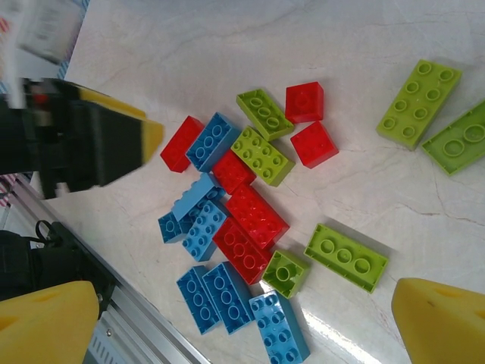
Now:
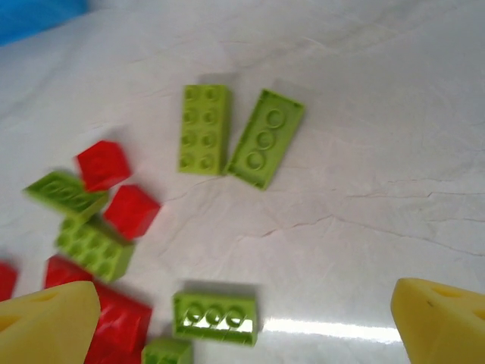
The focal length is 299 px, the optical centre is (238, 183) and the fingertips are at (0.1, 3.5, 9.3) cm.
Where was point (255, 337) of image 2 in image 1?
[373, 289]
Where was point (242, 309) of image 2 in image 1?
[372, 261]
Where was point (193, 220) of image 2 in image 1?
[362, 174]
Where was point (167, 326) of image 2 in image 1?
[295, 245]
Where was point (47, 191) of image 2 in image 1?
[251, 103]
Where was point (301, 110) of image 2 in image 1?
out of view
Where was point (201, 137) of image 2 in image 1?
[414, 108]
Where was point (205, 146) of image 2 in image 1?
[414, 118]
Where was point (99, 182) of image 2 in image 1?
[297, 114]
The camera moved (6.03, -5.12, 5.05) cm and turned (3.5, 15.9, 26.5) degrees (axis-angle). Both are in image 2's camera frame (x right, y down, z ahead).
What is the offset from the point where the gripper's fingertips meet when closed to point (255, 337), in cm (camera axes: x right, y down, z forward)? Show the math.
Same point in image 1: (373, 289)
Lens distortion: small
Without the rotation = (373, 289) rotated by (-3.5, -15.9, -26.5) degrees = (319, 250)
Parallax in y = 250 - 337 = -87 px
Pixels from centre = 250 - 183 = 67 px
Depth = (focal length * move down - pixels from centre * move ahead) / parallax = (299 * (-5.12) - 67 * 5.05) / (-87) = (-1530.88 - 338.35) / (-87) = -1869.23 / (-87) = 21.5 cm
Right of the camera = (x - centre x) * depth / focal length = (255 - 238) * 21.5 / 299 = 1.2 cm
Down from the camera = (y - centre y) * depth / focal length = (337 - 183) * 21.5 / 299 = 11.1 cm
Offset = (right, down, depth) - fingertips = (1.2, 11.1, 21.5) - (0.1, 3.5, 9.3) = (1.1, 7.6, 12.2) cm
Between the fingers? no
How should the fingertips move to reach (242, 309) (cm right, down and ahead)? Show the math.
Same point in image 1: (372, 261)
Lens distortion: small
Without the rotation = (372, 261) rotated by (-3.5, -15.9, -26.5) degrees = (307, 227)
Parallax in y = 227 - 309 = -82 px
Pixels from centre = 227 - 183 = 44 px
Depth = (focal length * move down - pixels from centre * move ahead) / parallax = (299 * (-5.12) - 44 * 5.05) / (-82) = (-1530.88 - 222.2) / (-82) = -1753.08 / (-82) = 21.4 cm
Right of the camera = (x - centre x) * depth / focal length = (242 - 238) * 21.4 / 299 = 0.3 cm
Down from the camera = (y - centre y) * depth / focal length = (309 - 183) * 21.4 / 299 = 9.0 cm
Offset = (right, down, depth) - fingertips = (0.3, 9.0, 21.4) - (0.1, 3.5, 9.3) = (0.2, 5.5, 12.1) cm
Between the fingers? no
